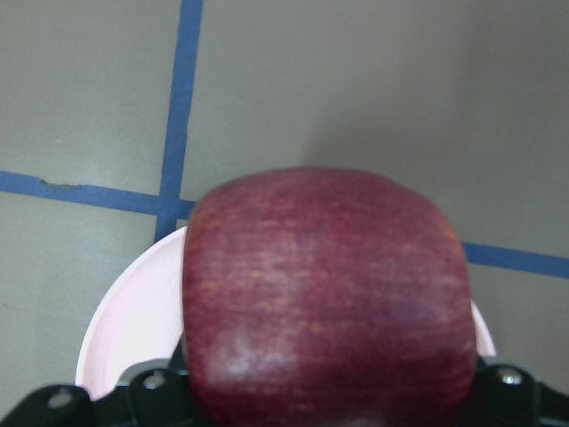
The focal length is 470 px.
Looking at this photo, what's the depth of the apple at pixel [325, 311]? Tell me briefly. Roughly 9.6 cm from the viewpoint.
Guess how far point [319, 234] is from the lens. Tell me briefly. It's roughly 10.1 cm from the lens.
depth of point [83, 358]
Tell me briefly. The camera is 21.2 cm from point [83, 358].
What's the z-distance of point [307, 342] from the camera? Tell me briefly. Its depth is about 9.5 cm.
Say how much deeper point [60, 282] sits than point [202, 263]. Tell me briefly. Around 13.3 cm, I think.
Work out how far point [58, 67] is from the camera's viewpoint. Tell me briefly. Estimated at 21.8 cm.
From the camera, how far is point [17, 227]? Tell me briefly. Somewhere near 23.3 cm.
